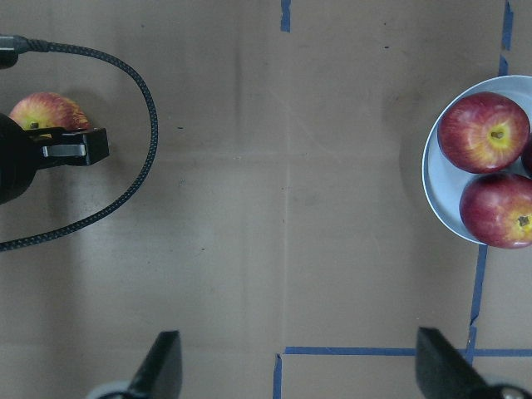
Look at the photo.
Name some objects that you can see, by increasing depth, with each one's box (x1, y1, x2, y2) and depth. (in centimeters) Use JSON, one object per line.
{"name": "red apple", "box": [437, 91, 530, 173], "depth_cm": 35.5}
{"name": "red apple", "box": [9, 92, 90, 131], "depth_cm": 36.2}
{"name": "red apple", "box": [459, 172, 532, 249], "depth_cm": 37.8}
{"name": "white bowl", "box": [422, 76, 532, 244], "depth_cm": 42.7}

